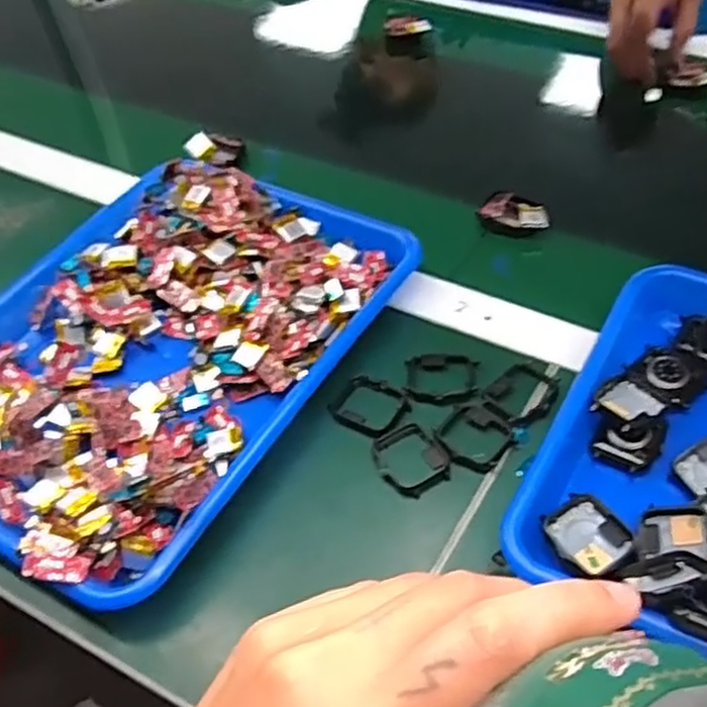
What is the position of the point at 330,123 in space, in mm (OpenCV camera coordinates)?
(-40, -459, 1589)

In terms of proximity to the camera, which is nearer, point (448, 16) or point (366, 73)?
point (448, 16)

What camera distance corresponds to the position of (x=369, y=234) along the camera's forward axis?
1.815 ft

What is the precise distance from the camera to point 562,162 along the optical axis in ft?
4.253

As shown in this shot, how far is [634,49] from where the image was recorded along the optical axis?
0.665 metres

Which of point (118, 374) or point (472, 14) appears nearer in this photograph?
point (118, 374)

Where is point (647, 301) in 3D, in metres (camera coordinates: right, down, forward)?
(0.188, -0.032, 0.458)

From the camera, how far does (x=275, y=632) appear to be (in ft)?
0.585

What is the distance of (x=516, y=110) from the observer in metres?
1.326

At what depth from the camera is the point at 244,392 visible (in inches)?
18.74

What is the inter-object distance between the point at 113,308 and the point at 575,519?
0.342 m

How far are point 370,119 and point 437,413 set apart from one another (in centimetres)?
117.7

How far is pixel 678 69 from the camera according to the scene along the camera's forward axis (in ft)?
2.220

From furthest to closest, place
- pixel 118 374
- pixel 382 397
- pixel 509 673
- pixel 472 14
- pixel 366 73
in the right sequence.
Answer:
1. pixel 366 73
2. pixel 472 14
3. pixel 118 374
4. pixel 382 397
5. pixel 509 673

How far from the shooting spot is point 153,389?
494 mm

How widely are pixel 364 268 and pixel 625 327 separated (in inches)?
7.23

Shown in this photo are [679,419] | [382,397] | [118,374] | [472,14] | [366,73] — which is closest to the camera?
[679,419]

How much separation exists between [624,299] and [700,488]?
0.433 feet

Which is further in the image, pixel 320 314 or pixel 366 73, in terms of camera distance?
pixel 366 73

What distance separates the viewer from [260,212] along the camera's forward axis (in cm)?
55.7

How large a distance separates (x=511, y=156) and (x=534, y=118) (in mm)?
87

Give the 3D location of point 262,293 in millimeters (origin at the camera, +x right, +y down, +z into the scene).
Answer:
(-60, -37, 510)

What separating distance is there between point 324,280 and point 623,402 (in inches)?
8.59
